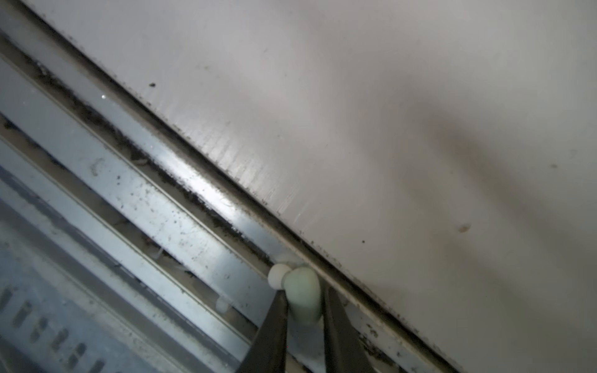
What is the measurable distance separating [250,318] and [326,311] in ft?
0.145

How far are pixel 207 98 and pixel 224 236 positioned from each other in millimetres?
60

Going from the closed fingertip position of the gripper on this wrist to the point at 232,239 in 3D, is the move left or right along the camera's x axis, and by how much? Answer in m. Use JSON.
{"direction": "left", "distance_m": 0.034}

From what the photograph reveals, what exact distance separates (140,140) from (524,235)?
7.00 inches

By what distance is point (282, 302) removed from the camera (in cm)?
8.1

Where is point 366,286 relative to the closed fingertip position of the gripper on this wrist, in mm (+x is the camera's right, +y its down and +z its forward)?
(30, -4, 5)

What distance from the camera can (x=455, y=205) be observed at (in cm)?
9.3

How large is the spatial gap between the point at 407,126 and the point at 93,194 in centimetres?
15.1

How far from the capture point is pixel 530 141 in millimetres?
89

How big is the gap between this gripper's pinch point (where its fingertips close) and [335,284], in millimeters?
16

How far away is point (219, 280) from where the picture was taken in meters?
0.100

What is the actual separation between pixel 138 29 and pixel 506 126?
165 millimetres

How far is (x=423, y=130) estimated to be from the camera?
0.091 metres

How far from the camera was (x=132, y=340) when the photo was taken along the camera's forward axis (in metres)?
0.102

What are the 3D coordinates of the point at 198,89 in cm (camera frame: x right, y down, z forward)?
(-4.8, -3.9, 9.4)

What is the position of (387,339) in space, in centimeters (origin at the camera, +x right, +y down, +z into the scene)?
(3.8, 7.0, 9.8)

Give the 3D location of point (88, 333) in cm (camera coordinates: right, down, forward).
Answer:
(-10.7, 7.0, 10.3)

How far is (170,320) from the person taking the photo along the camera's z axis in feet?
0.332

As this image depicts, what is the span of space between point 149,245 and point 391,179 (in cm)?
12.0

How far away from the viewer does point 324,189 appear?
0.096m

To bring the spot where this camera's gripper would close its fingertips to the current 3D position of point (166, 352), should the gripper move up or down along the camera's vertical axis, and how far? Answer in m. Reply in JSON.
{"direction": "down", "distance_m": 0.028}

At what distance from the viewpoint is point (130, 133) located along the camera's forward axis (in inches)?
3.77
